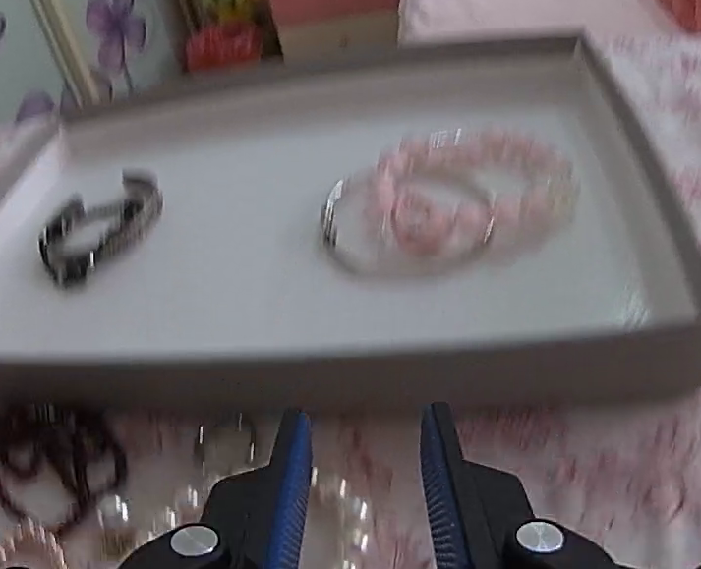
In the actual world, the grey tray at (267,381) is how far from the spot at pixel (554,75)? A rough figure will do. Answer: 23cm
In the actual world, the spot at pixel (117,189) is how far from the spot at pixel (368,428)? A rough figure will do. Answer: 22cm
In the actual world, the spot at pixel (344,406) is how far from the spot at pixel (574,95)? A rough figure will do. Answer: 21cm
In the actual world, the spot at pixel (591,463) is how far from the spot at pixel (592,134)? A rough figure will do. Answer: 17cm
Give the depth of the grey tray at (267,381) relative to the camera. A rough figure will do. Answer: 17cm
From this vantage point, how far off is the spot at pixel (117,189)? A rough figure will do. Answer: 32cm
